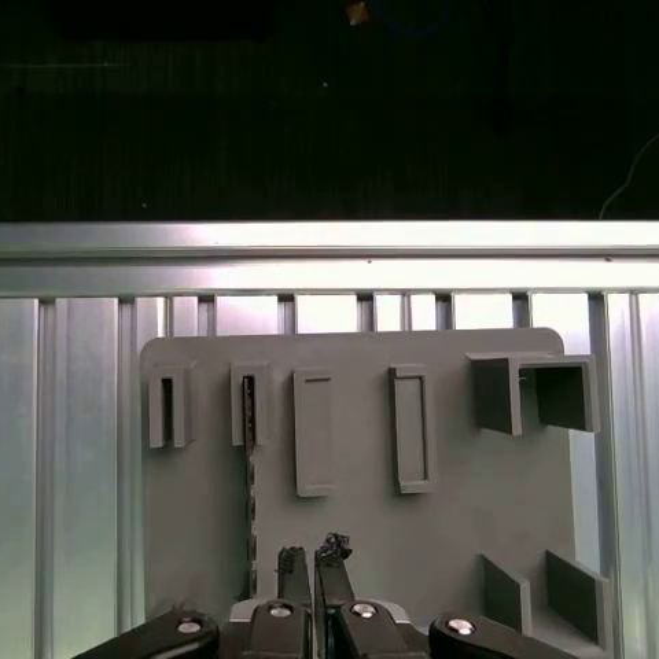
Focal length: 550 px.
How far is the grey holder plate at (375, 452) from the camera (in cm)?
26.5
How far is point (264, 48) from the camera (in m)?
1.08
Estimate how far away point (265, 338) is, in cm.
26.2
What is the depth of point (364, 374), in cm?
26.2
